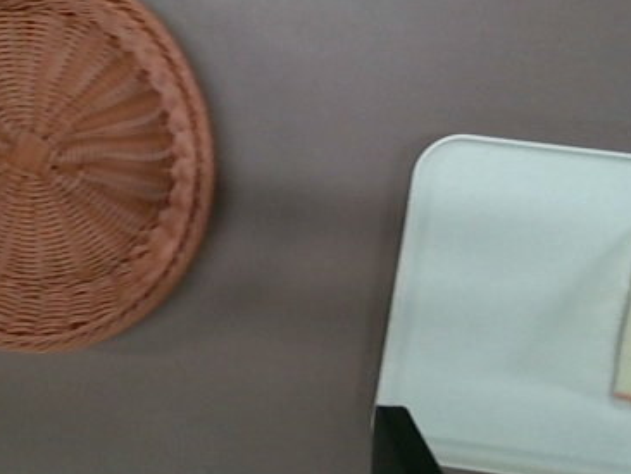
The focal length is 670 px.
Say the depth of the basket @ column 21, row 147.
Roughly 49.2cm.
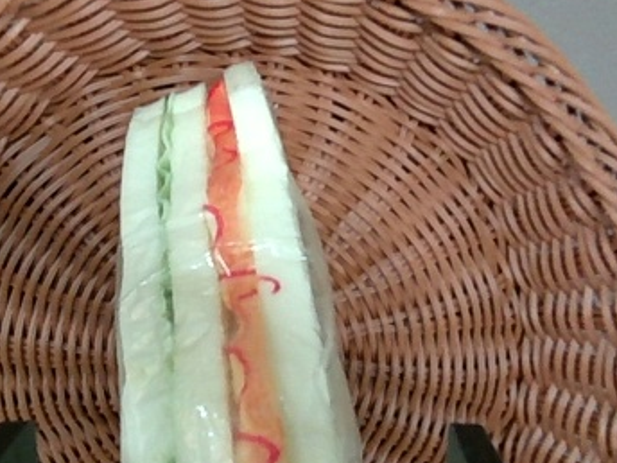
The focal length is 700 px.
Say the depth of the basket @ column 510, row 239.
Roughly 26.0cm.
